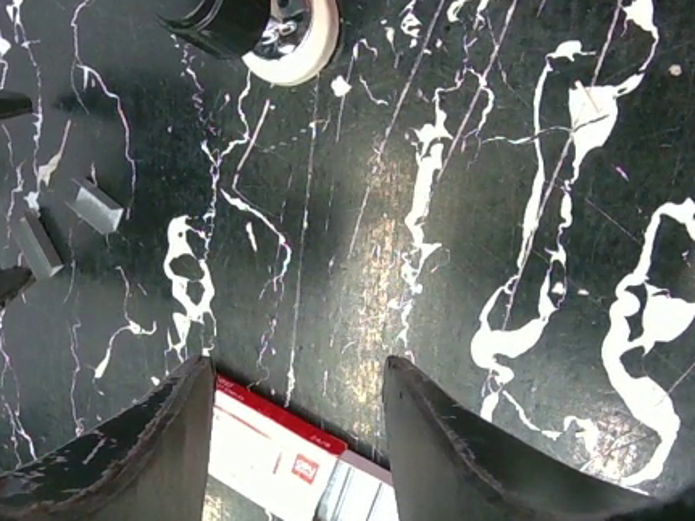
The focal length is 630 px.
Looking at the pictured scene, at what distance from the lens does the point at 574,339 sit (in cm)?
20.0

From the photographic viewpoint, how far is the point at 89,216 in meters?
0.276

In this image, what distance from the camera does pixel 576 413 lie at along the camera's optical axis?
203 millimetres

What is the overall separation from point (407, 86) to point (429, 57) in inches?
0.44

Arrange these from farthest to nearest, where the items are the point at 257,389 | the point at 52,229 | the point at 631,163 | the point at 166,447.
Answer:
1. the point at 52,229
2. the point at 257,389
3. the point at 631,163
4. the point at 166,447

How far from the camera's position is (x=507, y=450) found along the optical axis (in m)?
0.089

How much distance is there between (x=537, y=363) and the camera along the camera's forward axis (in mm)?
206

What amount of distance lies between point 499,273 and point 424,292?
0.026m

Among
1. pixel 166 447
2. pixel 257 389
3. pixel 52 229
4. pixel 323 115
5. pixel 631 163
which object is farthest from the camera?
pixel 52 229

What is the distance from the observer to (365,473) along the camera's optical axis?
228 mm

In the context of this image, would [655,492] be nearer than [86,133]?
Yes

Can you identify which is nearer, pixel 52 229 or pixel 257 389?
pixel 257 389

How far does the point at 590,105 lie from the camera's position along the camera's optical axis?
18.7 cm

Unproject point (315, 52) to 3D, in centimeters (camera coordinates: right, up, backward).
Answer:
(-1.1, 6.8, -21.2)

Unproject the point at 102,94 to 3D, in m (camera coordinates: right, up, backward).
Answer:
(-0.102, 0.069, -0.261)

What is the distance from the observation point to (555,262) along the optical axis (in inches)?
7.82

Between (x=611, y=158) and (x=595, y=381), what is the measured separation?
0.068 meters

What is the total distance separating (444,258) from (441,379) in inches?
1.68

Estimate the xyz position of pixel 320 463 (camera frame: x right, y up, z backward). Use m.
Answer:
(-0.010, -0.076, -0.234)

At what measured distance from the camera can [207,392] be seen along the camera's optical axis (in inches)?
5.16

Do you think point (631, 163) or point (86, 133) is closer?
point (631, 163)

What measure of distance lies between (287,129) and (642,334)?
13.4 cm

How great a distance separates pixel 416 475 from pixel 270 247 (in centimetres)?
14.8
